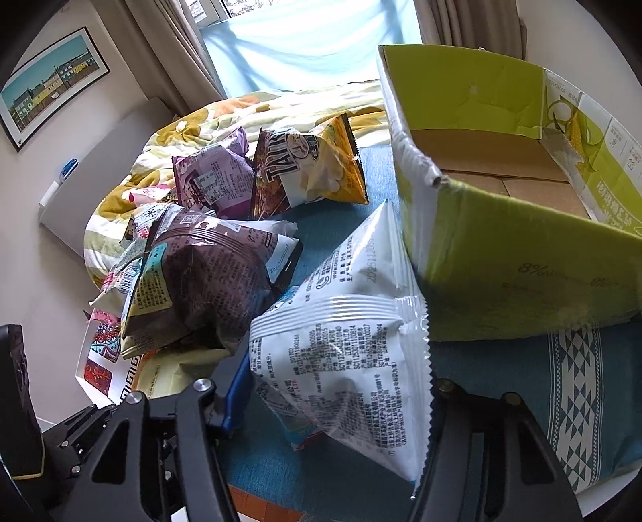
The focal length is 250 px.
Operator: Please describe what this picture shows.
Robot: The picture shows several shiny packaged items and an open green cardboard box on blue fabric in a room, with black gripper parts visible along the lower edge.
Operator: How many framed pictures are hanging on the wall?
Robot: There is one framed picture hanging on the wall.
Operator: Estimate the camera's range to the point at (232,359). Use millimetres.
Robot: Estimated at 91 millimetres.
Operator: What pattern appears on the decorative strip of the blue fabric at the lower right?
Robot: The strip bears a black and white geometric pattern.
Operator: Find the distance between the green cardboard box near (501,249) and the camera. Use millimetres.
Robot: The depth is 54 millimetres.
Operator: Am I right that the yellow chip bag near (313,169) is closer to the camera than the white printed bag near (344,354), or not?
Robot: no
